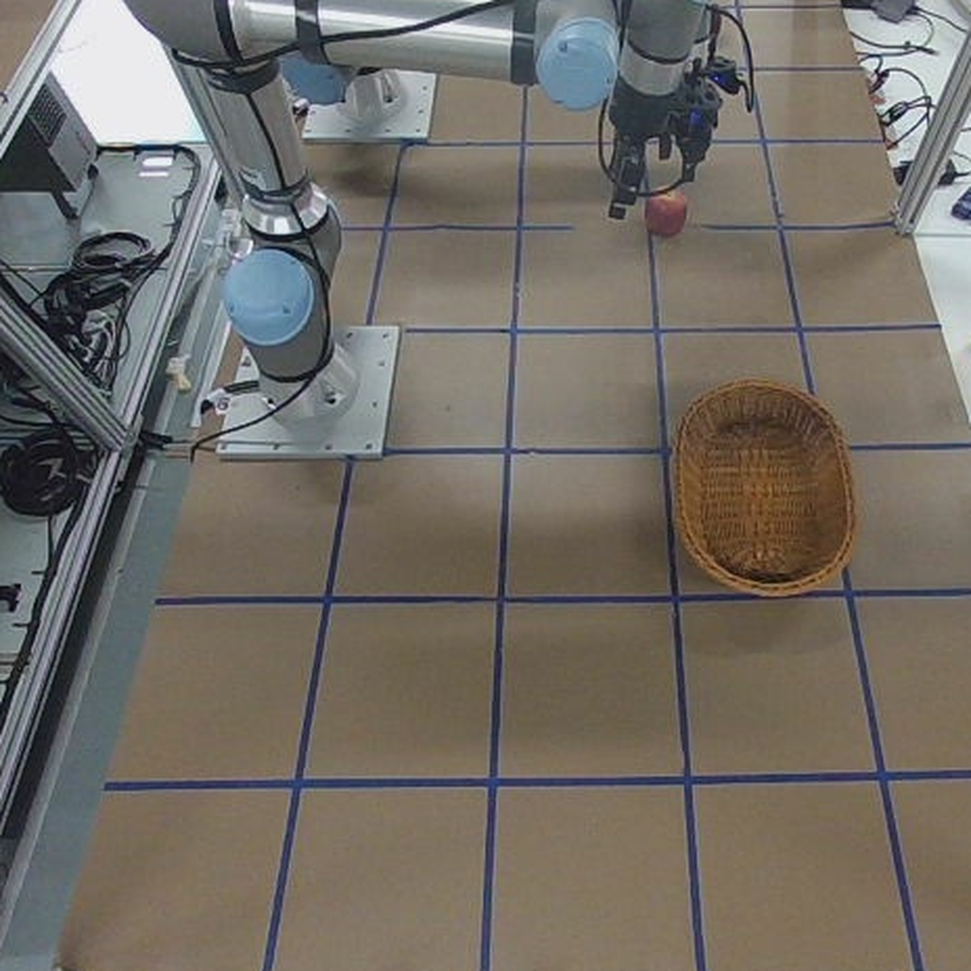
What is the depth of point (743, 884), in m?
0.89
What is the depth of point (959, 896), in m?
0.88
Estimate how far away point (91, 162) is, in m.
2.35
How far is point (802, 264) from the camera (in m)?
1.37
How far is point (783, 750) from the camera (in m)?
0.96
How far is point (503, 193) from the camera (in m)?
1.46
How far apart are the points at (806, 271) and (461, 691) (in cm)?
92.1
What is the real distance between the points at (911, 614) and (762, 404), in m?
0.37
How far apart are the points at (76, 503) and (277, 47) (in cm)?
155.5
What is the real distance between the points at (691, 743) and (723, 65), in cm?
102.8
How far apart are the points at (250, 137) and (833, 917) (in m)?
1.15
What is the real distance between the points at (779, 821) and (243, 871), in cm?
63.0
